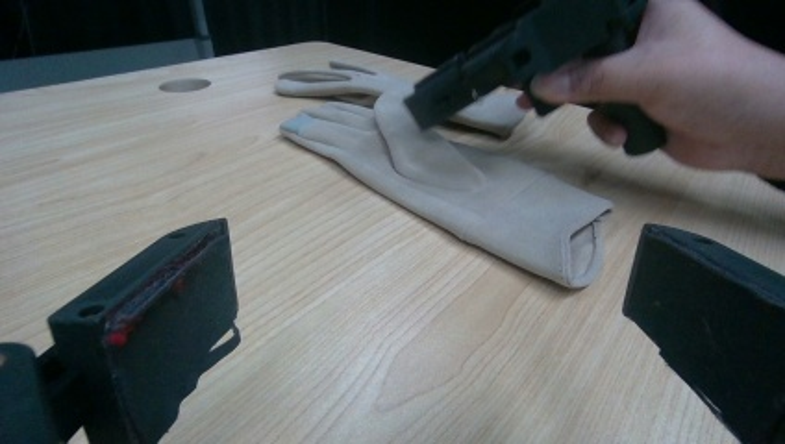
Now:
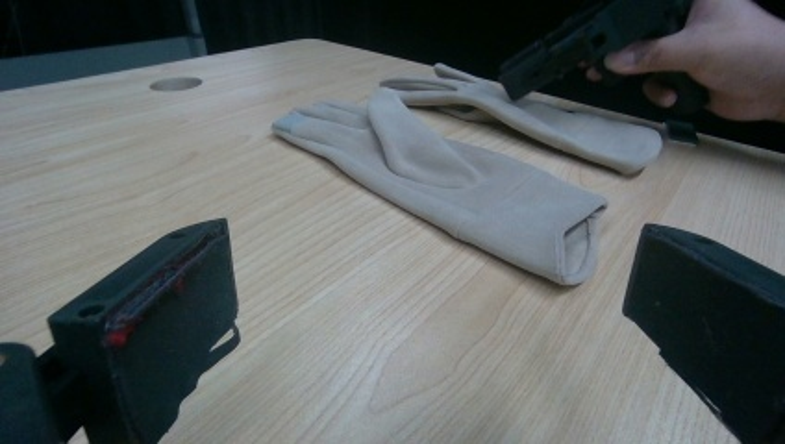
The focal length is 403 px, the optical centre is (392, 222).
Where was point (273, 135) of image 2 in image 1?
[280, 137]
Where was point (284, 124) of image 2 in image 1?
[291, 126]
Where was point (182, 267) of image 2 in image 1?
on the gripper
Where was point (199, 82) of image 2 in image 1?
[207, 83]
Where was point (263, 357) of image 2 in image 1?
[271, 355]
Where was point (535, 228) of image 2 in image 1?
[541, 231]
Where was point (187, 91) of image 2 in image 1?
[196, 93]
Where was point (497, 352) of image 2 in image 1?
[502, 353]
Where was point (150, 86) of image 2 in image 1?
[159, 87]
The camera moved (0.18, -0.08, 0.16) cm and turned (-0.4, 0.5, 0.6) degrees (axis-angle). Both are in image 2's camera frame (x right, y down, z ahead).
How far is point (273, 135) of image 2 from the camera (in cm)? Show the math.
Same point in image 1: (280, 137)
Lens distortion: small
Without the rotation = (280, 137) rotated by (0.4, -0.5, -0.6) degrees = (275, 135)
Parallax in x = 275 - 273 = 2 px, too small to triangulate
Depth by eye: about 31.6 cm
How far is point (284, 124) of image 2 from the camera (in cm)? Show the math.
Same point in image 1: (291, 126)
Lens distortion: small
Without the rotation = (291, 126) rotated by (0.4, -0.5, -0.6) degrees = (286, 124)
Parallax in x = 286 - 284 = 2 px, too small to triangulate
Depth by eye: about 30.6 cm
